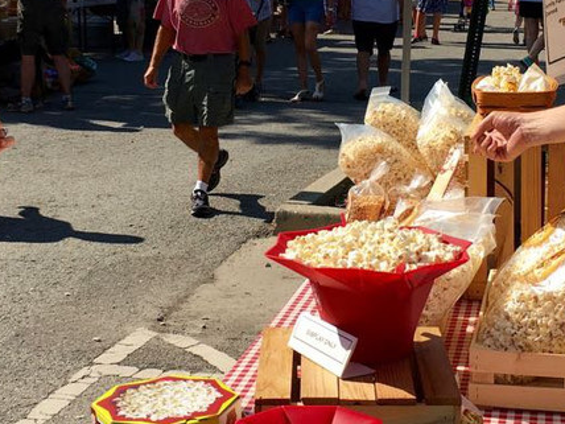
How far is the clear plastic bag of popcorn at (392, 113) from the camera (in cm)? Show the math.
Opposite edges: (368, 101), (418, 129)
Physical span ≈ 19.0 cm
Span in the image = √((418 − 368)² + (129 − 101)²) = 57 px
Focal length ≈ 1100 px
Distance from the camera = focal length × physical span / span in the image = 1100 × 19.0 / 57 = 366.7 cm
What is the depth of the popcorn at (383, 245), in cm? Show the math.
Opposite edges: (284, 247), (464, 248)
Physical span ≈ 31.0 cm
Span in the image = √((464 − 284)² + (248 − 247)²) = 180 px
Distance from the camera = focal length × physical span / span in the image = 1100 × 31.0 / 180 = 189.4 cm
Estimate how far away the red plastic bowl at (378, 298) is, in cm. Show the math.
Opposite edges: (266, 255), (465, 255)
Physical span ≈ 32.1 cm
Span in the image = 465 − 266 = 199 px
Distance from the camera = focal length × physical span / span in the image = 1100 × 32.1 / 199 = 177.4 cm
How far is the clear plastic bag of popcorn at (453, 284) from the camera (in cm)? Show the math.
Opposite edges: (443, 198), (442, 328)
Physical span ≈ 32.9 cm
Span in the image = √((443 − 442)² + (328 − 198)²) = 130 px
Distance from the camera = focal length × physical span / span in the image = 1100 × 32.9 / 130 = 278.4 cm
